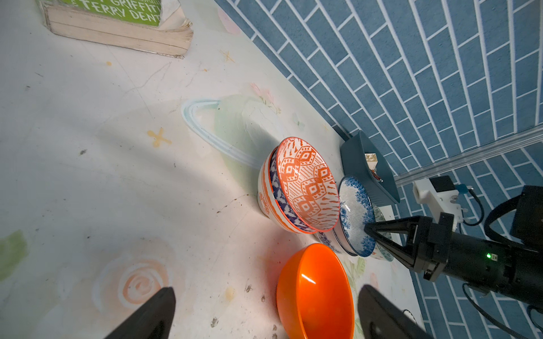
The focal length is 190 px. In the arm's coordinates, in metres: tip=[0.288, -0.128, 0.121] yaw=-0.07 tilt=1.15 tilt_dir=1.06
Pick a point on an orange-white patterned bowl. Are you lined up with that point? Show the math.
Orange-white patterned bowl: pixel (306, 179)
Spot straight below the gripper: (177, 290)
Gap right in the picture ≈ 0.145 m
Gap up in the picture ≈ 0.138 m
Picture right, in the arm's axes = (cos(yaw), sin(yaw)) = (cos(-0.07), sin(-0.07)) = (0.998, -0.070)
Picture up, in the arm's axes = (-sin(yaw), cos(yaw)) = (0.070, 0.998)
Move = gap right × picture right + gap up × picture up = 0.145 × (0.998, -0.070) + 0.138 × (0.070, 0.998) = (0.154, 0.128) m
Target = tip + move = (0.288, -0.128) + (0.154, 0.128) = (0.442, 0.000) m
Distance to move = √(0.154² + 0.128²) = 0.200 m
Lined up (within 0.02 m)? 0.200 ≥ 0.02, so no
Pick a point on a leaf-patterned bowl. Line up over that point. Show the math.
Leaf-patterned bowl: pixel (357, 214)
Spot straight below the gripper: (177, 290)
Gap right in the picture ≈ 0.258 m
Gap up in the picture ≈ 0.107 m
Picture right, in the arm's axes = (cos(yaw), sin(yaw)) = (cos(-0.07), sin(-0.07)) = (0.998, -0.070)
Picture up, in the arm's axes = (-sin(yaw), cos(yaw)) = (0.070, 0.998)
Move = gap right × picture right + gap up × picture up = 0.258 × (0.998, -0.070) + 0.107 × (0.070, 0.998) = (0.265, 0.089) m
Target = tip + move = (0.288, -0.128) + (0.265, 0.089) = (0.553, -0.039) m
Distance to move = √(0.265² + 0.089²) = 0.280 m
Already lined up (within 0.02 m)? 0.280 ≥ 0.02, so no
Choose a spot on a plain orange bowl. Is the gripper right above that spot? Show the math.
Plain orange bowl: pixel (315, 306)
Spot straight below the gripper: (177, 290)
Gap right in the picture ≈ 0.180 m
Gap up in the picture ≈ -0.017 m
Picture right, in the arm's axes = (cos(yaw), sin(yaw)) = (cos(-0.07), sin(-0.07)) = (0.998, -0.070)
Picture up, in the arm's axes = (-sin(yaw), cos(yaw)) = (0.070, 0.998)
Move = gap right × picture right + gap up × picture up = 0.180 × (0.998, -0.070) + (-0.017) × (0.070, 0.998) = (0.178, -0.030) m
Target = tip + move = (0.288, -0.128) + (0.178, -0.030) = (0.466, -0.158) m
Distance to move = √(0.178² + (-0.030)²) = 0.181 m
Lined up (within 0.02 m)? 0.181 ≥ 0.02, so no
